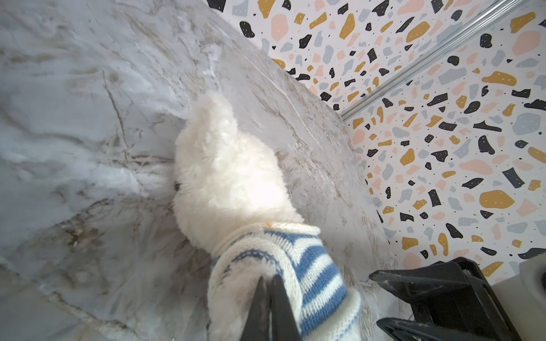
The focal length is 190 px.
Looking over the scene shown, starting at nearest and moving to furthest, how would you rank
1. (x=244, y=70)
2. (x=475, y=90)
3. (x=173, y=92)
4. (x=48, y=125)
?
(x=48, y=125), (x=173, y=92), (x=244, y=70), (x=475, y=90)

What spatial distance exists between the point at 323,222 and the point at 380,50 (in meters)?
0.605

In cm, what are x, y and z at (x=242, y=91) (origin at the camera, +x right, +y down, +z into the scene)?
(-5.5, -16.4, 38.4)

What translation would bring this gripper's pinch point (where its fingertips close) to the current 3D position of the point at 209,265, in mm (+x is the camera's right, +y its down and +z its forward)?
(-66, 39, 121)

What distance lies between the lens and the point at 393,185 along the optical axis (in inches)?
29.25

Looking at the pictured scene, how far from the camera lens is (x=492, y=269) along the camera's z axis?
0.555 metres

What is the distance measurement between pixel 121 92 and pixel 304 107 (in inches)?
18.64

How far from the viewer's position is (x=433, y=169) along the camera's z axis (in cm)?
67.2

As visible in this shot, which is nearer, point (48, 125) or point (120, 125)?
point (48, 125)

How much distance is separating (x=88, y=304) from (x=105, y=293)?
0.011 meters

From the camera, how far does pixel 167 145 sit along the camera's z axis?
0.231 meters

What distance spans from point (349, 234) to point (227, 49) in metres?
0.484

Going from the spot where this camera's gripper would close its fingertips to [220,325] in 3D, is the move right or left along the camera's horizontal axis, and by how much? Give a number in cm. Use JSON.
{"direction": "left", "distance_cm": 2.2}

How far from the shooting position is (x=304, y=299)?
3.81 inches

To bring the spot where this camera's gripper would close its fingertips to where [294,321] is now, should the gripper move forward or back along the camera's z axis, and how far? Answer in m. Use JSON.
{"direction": "back", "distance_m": 0.029}

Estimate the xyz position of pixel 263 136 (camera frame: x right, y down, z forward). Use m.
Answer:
(-0.011, -0.080, 0.379)

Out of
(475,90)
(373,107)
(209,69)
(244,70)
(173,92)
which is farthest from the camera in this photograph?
(373,107)

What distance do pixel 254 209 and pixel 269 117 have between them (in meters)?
0.315

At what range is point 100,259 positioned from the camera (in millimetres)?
156

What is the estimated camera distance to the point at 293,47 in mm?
582

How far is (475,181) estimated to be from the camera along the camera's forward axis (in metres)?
0.602

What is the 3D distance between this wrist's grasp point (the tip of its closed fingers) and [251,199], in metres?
0.066

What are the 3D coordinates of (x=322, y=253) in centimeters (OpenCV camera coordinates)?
(3.4, 4.4, 12.1)

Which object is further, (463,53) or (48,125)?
(463,53)

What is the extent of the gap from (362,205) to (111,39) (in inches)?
26.20

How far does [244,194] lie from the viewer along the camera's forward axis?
147 millimetres

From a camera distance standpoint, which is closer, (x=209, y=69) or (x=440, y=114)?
(x=209, y=69)
